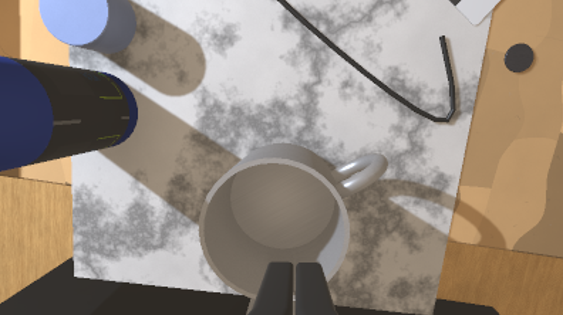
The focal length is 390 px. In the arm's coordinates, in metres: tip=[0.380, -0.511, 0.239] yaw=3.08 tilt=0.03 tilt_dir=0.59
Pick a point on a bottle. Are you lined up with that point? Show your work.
Bottle: pixel (22, 111)
Going straight down, the gripper lands at: (301, 182)
Gap right in the image: about -0.130 m
Gap up in the image: about 0.054 m
Image right, in the arm's axes = (cos(yaw), sin(yaw)) = (cos(3.08), sin(3.08)) = (-0.998, 0.062)
Image up, in the arm's axes = (-sin(yaw), cos(yaw)) = (-0.062, -0.998)
Move = gap right * image right + gap up * image up = -0.130 * (-0.998, 0.062) + 0.054 * (-0.062, -0.998) = (0.126, -0.062) m
Target = tip + move = (0.380, -0.511) + (0.126, -0.062) = (0.506, -0.573) m
Length of the move = sqrt(0.126^2 + (-0.062)^2) = 0.140 m
Lined up (within 0.02 m)? 0.140 >= 0.02, so no
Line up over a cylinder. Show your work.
Cylinder: pixel (86, 12)
Going straight down, the gripper lands at: (301, 182)
Gap right in the image: about -0.140 m
Gap up in the image: about 0.115 m
Image right, in the arm's axes = (cos(yaw), sin(yaw)) = (cos(3.08), sin(3.08)) = (-0.998, 0.062)
Image up, in the arm's axes = (-sin(yaw), cos(yaw)) = (-0.062, -0.998)
Move = gap right * image right + gap up * image up = -0.140 * (-0.998, 0.062) + 0.115 * (-0.062, -0.998) = (0.133, -0.123) m
Target = tip + move = (0.380, -0.511) + (0.133, -0.123) = (0.513, -0.634) m
Length of the move = sqrt(0.133^2 + (-0.123)^2) = 0.181 m
Already lined up (within 0.02 m)? 0.181 >= 0.02, so no
